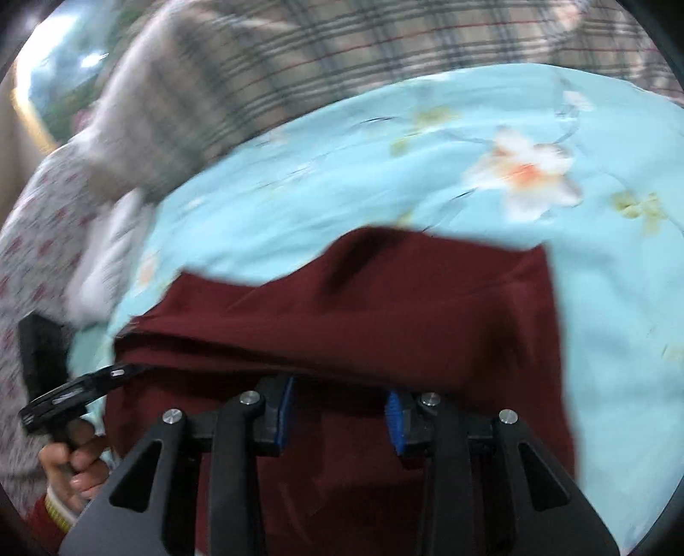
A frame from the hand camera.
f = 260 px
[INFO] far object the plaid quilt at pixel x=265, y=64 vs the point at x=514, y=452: plaid quilt at pixel x=265, y=64
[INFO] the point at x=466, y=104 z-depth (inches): 7.5
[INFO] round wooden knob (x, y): no round wooden knob in view
